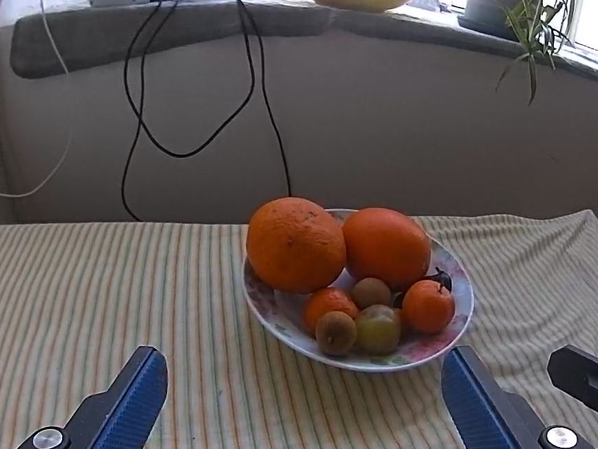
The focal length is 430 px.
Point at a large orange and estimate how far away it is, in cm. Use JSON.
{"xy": [295, 242], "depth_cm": 28.5}
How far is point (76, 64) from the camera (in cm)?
44.9
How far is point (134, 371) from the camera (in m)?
0.094
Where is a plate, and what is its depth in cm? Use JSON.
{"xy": [280, 310], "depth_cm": 30.0}
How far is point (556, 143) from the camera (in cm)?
65.4
